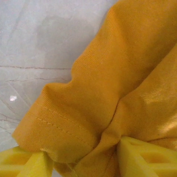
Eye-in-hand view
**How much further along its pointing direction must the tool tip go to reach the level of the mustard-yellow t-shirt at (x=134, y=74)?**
~0.9 cm

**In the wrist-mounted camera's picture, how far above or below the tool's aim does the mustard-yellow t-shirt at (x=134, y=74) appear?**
4.4 cm up

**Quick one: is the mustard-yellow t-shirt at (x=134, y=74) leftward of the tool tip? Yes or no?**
no

